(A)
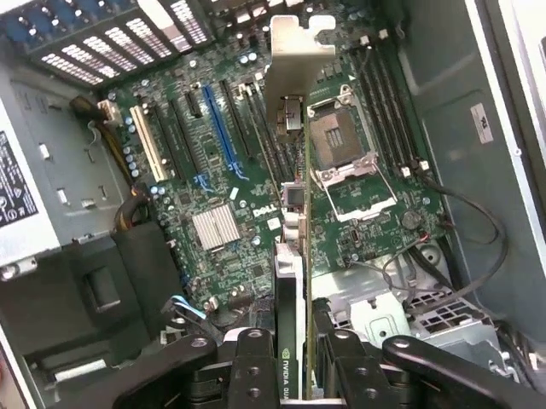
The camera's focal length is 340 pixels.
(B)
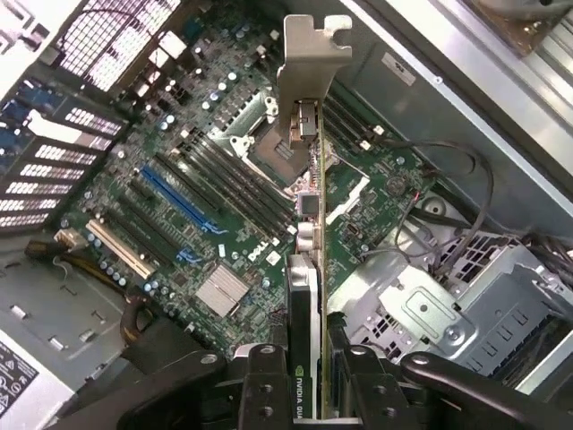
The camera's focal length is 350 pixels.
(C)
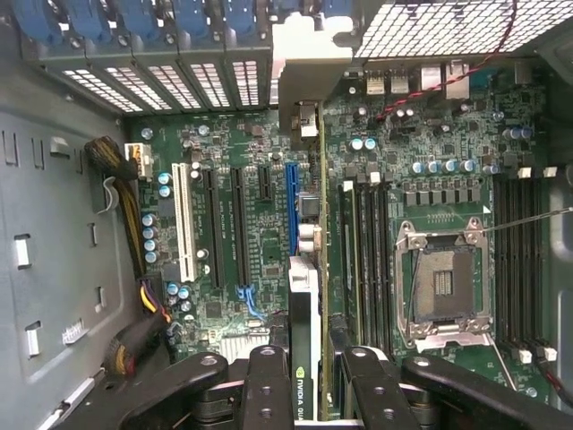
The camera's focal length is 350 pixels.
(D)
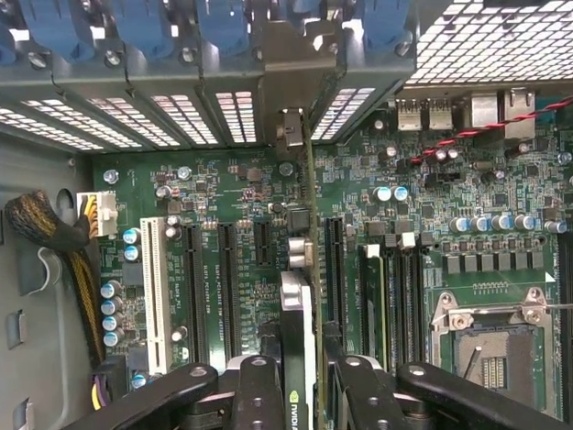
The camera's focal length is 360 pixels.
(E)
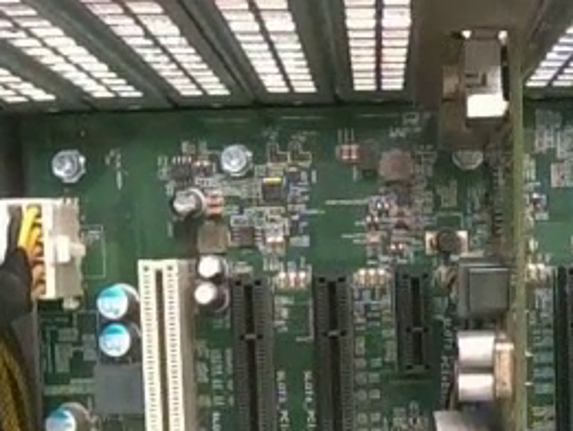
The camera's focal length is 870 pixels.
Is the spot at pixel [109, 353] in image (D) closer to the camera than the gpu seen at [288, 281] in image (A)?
No
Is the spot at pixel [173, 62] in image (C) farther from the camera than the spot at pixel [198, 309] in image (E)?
No
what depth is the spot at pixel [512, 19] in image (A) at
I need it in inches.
8.3 in
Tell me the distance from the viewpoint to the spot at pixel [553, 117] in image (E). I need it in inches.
8.6 in
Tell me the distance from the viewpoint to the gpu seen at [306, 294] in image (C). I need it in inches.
5.4 in
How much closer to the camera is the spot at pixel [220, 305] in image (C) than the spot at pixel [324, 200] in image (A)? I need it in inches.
4.2 in
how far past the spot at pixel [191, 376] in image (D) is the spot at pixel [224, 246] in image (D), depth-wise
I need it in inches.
4.4 in
